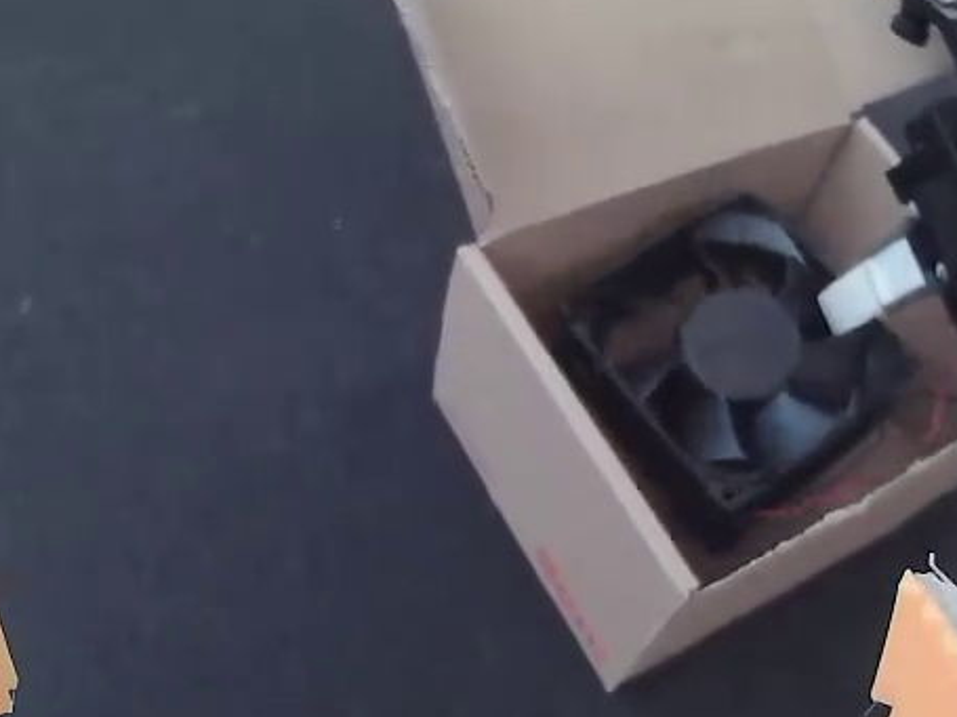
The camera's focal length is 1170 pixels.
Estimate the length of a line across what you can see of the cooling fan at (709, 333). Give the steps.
Physical span ≈ 9.9 cm
Edges: (644, 252), (820, 469)
Span in pixels = √((820 - 644)² + (469 - 252)²) = 279 px
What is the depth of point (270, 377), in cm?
42.1
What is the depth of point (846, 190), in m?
0.43
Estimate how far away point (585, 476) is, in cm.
32.8
